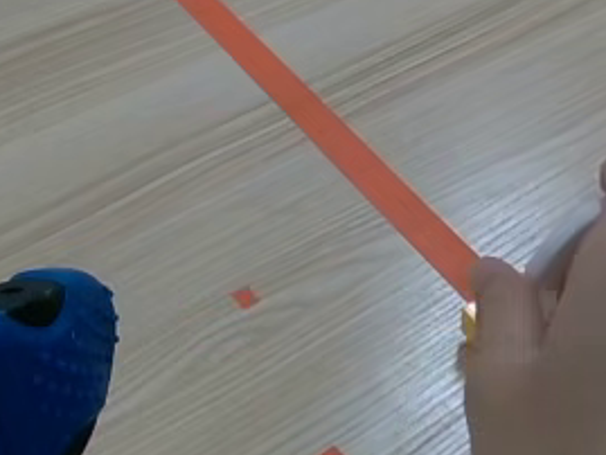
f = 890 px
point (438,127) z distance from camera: 436 mm
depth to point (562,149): 419 mm
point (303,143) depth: 435 mm
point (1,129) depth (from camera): 456 mm
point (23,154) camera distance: 444 mm
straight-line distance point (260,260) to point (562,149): 155 mm
